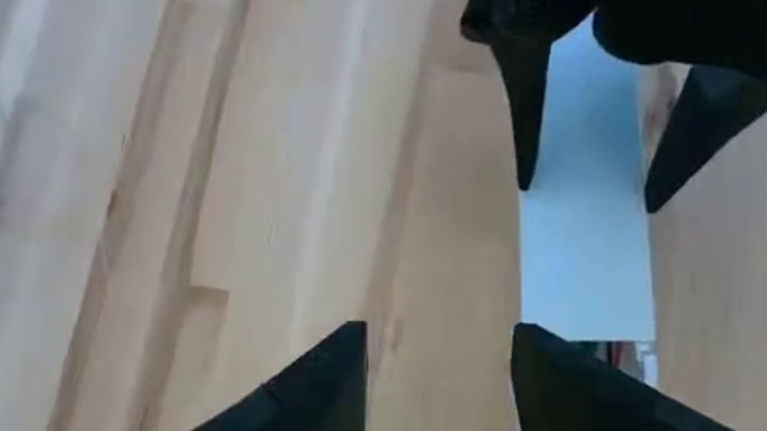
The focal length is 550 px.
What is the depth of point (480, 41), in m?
0.19
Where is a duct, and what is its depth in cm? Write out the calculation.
Position in the image: (580, 250)
Edge pixels: (532, 182), (642, 180)
Size in the image = √((642 − 532)² + (182 − 180)²) = 110 px
Actual size ≈ 4.7 cm
Depth = focal length × actual size ÷ size in the image = 550 × 4.7 ÷ 110 = 23.5 cm
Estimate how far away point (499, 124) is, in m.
0.31
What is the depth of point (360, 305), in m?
0.30
